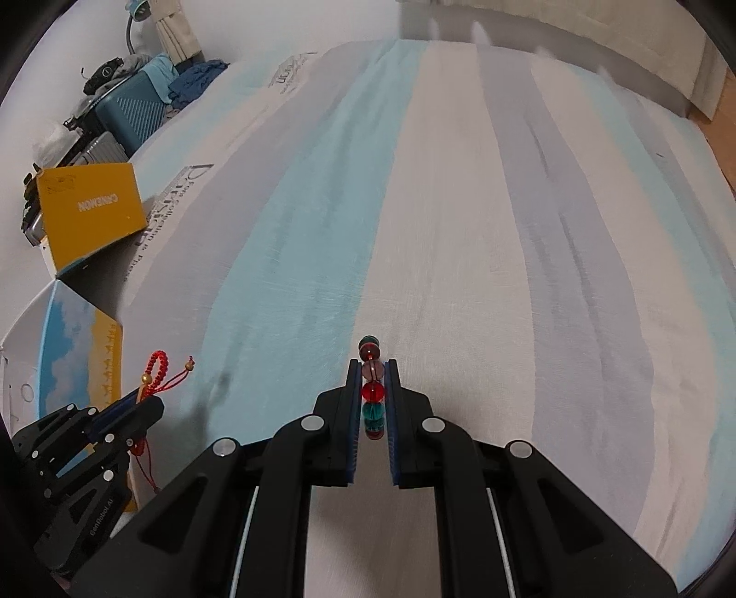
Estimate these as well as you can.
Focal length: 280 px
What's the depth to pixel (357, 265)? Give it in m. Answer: 0.259 meters
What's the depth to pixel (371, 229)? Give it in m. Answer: 0.281 meters
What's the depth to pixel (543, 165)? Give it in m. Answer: 0.323 meters
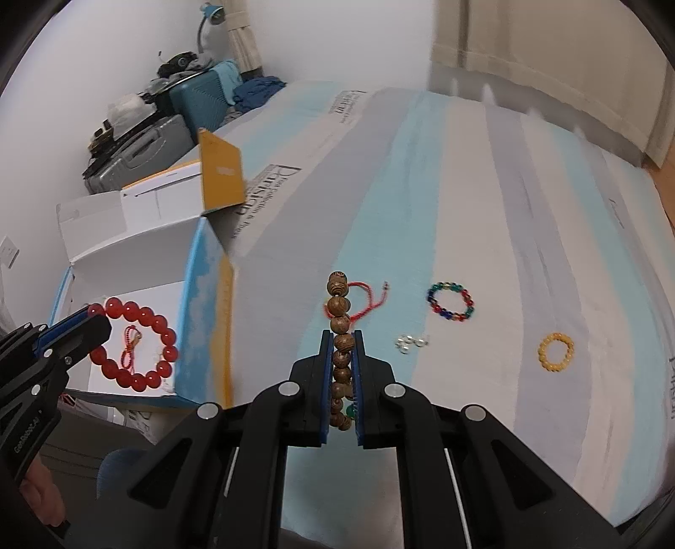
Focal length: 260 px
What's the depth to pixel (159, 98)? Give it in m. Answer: 0.666 meters
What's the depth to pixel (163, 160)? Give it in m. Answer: 0.740 meters
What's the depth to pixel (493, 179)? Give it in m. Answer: 0.529 meters
